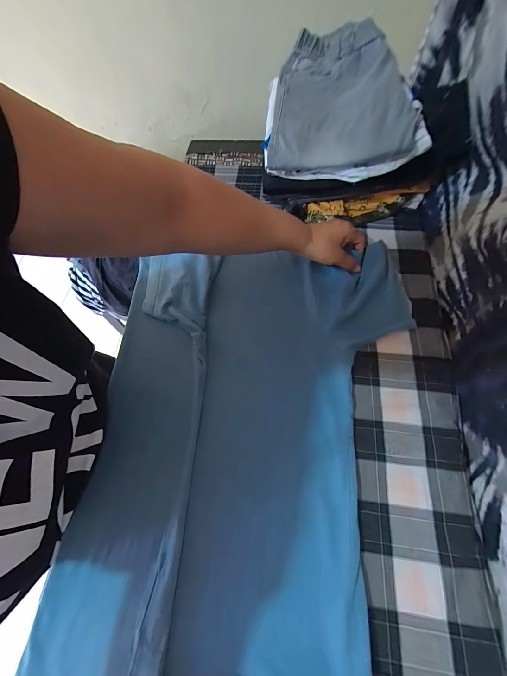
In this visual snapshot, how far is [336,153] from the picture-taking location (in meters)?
0.390

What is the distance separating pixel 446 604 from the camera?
11.08 inches

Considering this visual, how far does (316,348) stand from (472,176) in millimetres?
373

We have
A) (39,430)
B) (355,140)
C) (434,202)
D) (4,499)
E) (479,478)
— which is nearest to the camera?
(4,499)

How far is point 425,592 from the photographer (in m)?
0.287

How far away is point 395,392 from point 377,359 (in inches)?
2.10

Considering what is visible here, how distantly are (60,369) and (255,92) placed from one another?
0.889 metres

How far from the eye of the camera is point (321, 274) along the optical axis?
0.422m

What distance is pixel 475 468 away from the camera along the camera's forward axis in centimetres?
35.7

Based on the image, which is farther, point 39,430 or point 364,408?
point 364,408

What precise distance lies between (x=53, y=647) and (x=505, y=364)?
594mm

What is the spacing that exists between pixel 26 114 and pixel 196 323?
0.933 feet

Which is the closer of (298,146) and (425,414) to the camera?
(425,414)

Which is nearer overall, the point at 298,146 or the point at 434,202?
the point at 298,146

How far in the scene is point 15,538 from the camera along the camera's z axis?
0.204 metres

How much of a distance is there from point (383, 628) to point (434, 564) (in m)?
0.087

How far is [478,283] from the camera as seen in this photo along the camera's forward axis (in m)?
0.358

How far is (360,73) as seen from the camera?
1.378ft

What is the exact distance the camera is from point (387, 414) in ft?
1.183

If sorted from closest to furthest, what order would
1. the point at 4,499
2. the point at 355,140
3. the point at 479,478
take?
the point at 4,499
the point at 479,478
the point at 355,140

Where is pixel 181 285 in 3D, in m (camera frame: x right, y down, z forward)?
(-0.127, -0.092, 0.455)

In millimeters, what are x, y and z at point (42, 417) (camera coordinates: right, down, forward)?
(-199, 75, 244)

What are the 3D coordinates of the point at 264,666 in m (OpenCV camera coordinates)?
(0.011, 0.329, 0.260)
